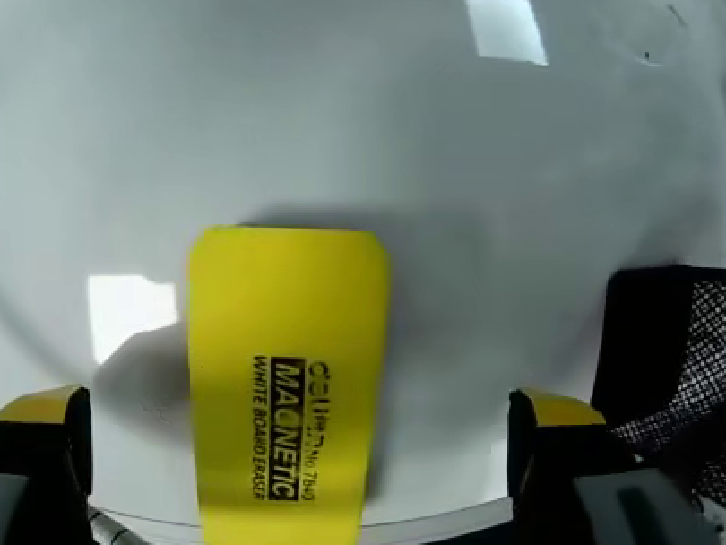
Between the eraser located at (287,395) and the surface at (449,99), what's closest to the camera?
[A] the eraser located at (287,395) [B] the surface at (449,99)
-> A
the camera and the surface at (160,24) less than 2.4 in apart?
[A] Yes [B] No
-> B
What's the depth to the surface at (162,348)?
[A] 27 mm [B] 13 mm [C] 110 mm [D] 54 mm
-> C
